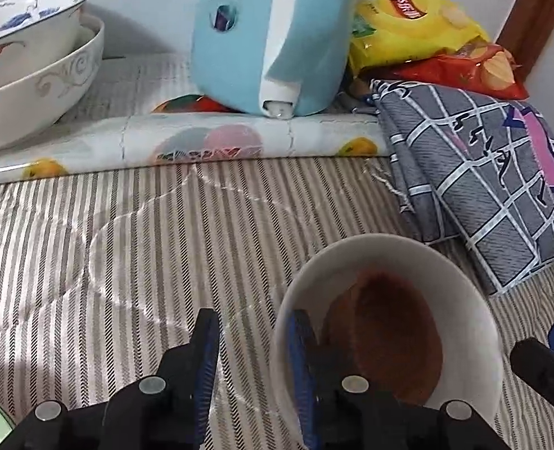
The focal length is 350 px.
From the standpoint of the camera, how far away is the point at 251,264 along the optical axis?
0.215 m

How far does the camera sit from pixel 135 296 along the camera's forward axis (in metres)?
0.187

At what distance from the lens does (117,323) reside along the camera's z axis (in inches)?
6.87

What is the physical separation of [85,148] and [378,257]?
204 millimetres

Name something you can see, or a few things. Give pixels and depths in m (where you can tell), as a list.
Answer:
- folded grey checked cloth (489,179)
- brown dish (393,342): 0.162 m
- white bowl (438,291): 0.174 m
- light blue kettle (280,4): 0.205 m

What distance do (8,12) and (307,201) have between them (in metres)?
0.358

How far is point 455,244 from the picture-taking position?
26.1cm

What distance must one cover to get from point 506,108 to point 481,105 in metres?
0.039

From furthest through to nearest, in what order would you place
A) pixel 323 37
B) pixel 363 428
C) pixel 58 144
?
pixel 58 144
pixel 323 37
pixel 363 428

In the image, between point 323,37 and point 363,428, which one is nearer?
point 363,428

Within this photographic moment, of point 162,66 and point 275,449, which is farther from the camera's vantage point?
point 162,66

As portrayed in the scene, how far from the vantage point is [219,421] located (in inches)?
6.17

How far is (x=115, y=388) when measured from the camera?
15.4cm

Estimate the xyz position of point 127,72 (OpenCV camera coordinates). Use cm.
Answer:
(-15.3, -16.1, 31.2)

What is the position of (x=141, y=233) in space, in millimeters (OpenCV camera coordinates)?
(-87, 5, 211)

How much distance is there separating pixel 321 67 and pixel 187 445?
0.269 m

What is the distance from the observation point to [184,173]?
247mm

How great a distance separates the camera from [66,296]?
0.176 meters
